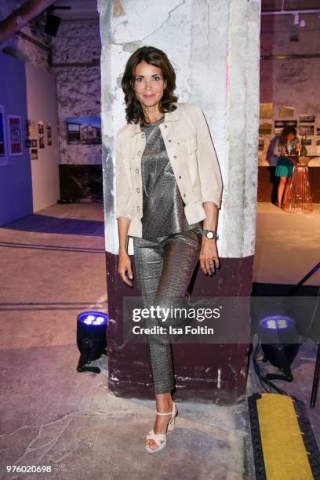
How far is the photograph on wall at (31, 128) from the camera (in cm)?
953.1
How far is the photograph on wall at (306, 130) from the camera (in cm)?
1059.4
